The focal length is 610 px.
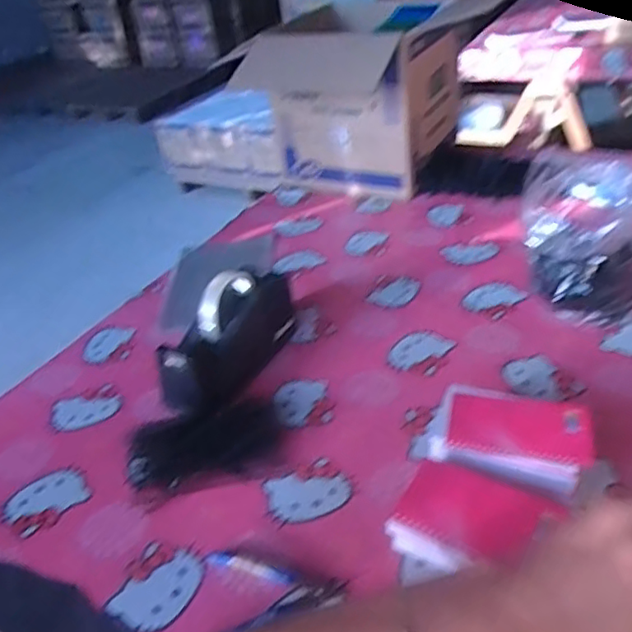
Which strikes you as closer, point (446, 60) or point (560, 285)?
point (560, 285)

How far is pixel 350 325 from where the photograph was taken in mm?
854

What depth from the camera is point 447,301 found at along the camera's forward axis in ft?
2.894

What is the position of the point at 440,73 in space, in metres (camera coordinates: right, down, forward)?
(0.254, -0.493, 1.237)

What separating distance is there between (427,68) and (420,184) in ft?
0.703

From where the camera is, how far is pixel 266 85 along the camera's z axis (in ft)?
3.891

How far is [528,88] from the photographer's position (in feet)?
7.559

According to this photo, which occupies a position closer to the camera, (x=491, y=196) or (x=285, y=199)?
(x=491, y=196)

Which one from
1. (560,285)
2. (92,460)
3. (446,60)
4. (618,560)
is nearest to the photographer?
(618,560)

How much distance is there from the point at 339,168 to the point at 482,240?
355 mm

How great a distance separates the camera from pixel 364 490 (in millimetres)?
609

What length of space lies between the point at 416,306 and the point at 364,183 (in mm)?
422

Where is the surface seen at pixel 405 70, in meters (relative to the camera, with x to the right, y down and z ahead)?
(0.155, -0.425, 1.054)

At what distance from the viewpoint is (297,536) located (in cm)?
57.1

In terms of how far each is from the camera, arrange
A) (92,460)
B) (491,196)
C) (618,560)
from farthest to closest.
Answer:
(491,196) > (92,460) > (618,560)

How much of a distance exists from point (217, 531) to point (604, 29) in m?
2.386

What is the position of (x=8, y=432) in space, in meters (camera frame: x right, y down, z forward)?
(-0.374, 0.142, 0.744)

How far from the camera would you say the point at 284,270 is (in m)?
0.999

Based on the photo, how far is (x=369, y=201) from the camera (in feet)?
3.871

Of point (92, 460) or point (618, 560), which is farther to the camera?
point (92, 460)

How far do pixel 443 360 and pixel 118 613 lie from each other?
1.485 ft

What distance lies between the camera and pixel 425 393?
714mm

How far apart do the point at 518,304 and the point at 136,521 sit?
0.566 metres
